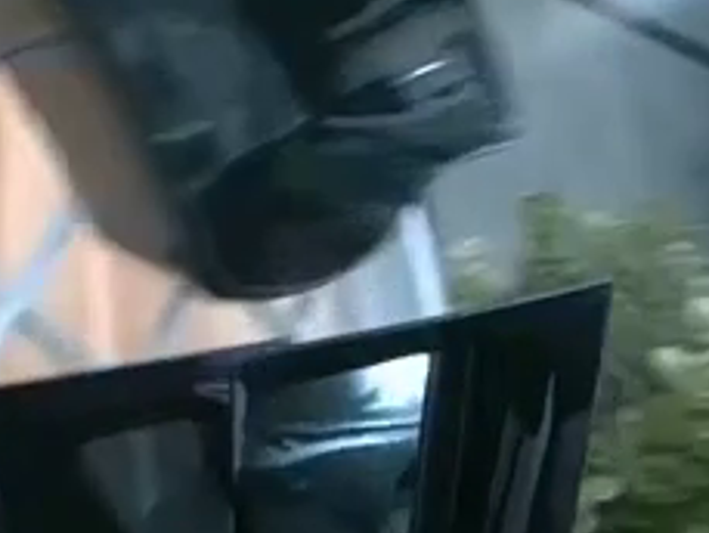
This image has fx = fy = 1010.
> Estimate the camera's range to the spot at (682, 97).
It's 3254mm away.
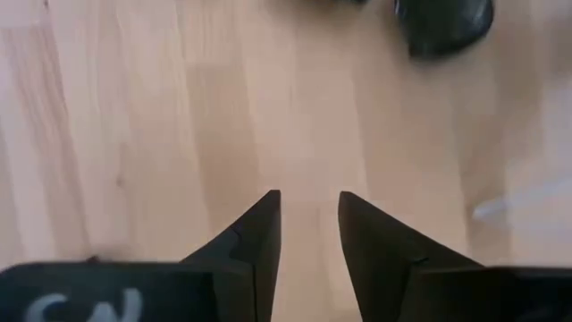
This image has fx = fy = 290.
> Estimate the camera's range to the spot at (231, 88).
It's 243mm away.
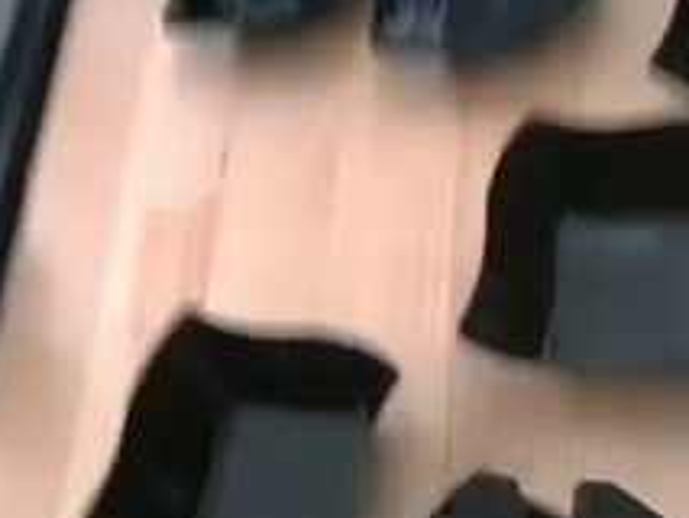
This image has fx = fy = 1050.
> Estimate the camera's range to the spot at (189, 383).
It's 346mm away.
